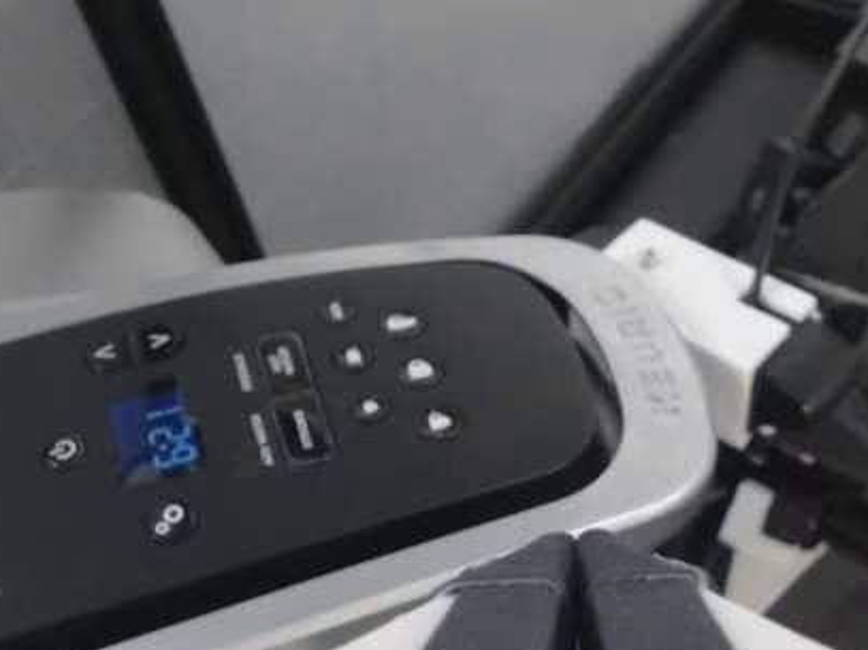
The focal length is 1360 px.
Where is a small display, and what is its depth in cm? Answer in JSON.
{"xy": [156, 435], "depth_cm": 29.2}
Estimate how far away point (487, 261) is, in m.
0.34
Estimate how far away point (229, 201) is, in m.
0.52
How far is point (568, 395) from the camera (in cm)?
30.7
